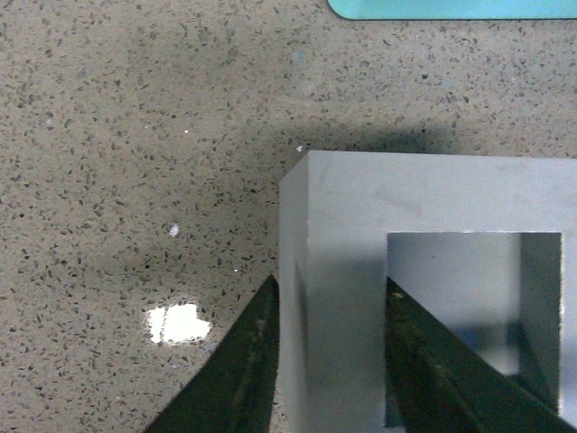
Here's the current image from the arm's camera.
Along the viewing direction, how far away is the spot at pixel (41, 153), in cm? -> 15.1 centimeters
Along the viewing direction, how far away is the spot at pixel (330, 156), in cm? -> 8.7 centimeters
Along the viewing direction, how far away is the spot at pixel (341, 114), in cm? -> 16.8 centimeters
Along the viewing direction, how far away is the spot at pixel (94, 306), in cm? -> 15.5 centimeters
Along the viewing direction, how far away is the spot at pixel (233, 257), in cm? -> 16.2 centimeters
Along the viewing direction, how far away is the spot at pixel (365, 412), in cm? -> 8.6 centimeters
